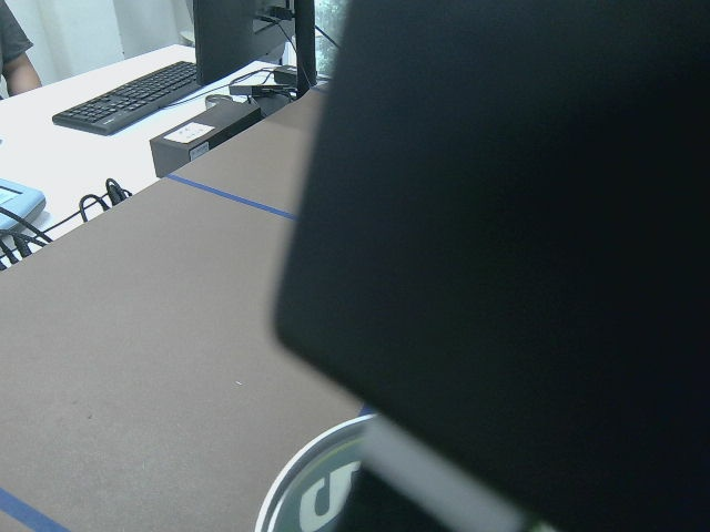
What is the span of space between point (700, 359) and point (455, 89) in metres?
0.030

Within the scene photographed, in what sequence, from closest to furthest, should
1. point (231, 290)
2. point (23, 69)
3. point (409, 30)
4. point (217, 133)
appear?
point (409, 30) → point (231, 290) → point (217, 133) → point (23, 69)

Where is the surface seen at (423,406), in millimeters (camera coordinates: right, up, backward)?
(8, -16, -58)

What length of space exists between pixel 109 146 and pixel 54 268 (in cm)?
51.3

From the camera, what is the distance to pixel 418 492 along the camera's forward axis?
9.7cm

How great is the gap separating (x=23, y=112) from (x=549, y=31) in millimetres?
1285

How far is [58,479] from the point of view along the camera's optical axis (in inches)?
13.80

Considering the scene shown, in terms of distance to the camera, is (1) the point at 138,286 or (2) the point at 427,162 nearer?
(2) the point at 427,162

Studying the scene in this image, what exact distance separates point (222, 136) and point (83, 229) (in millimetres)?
382

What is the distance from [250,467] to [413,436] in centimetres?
33.7

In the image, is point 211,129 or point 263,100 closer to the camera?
point 211,129

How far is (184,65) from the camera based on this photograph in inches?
52.01

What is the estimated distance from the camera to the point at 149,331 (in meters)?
0.466

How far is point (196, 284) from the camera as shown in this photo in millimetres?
523

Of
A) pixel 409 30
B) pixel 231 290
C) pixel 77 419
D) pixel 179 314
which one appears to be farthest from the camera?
pixel 231 290

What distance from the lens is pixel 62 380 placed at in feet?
1.374

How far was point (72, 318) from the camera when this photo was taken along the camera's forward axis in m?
0.475

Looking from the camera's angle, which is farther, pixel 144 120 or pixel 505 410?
pixel 144 120

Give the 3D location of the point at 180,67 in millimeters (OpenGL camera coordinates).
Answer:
(-445, 513, -1311)

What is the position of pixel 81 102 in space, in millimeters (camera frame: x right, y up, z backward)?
(-599, 363, -1124)

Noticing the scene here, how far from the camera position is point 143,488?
1.147ft

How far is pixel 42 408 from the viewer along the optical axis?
39.7 cm

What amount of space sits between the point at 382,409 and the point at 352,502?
2.08 inches
